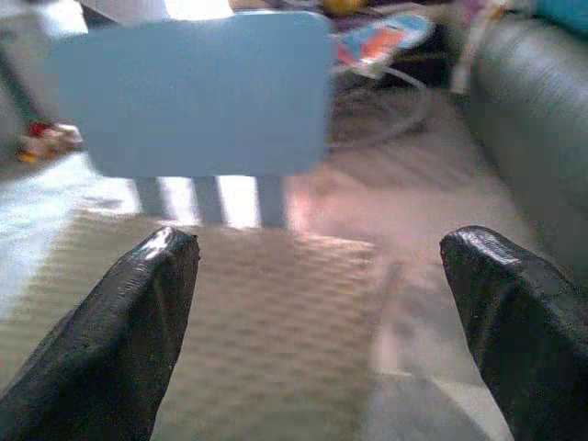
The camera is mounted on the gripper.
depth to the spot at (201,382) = 33.4 centimetres
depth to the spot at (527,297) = 6.9 centimetres
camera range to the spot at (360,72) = 128.3 centimetres
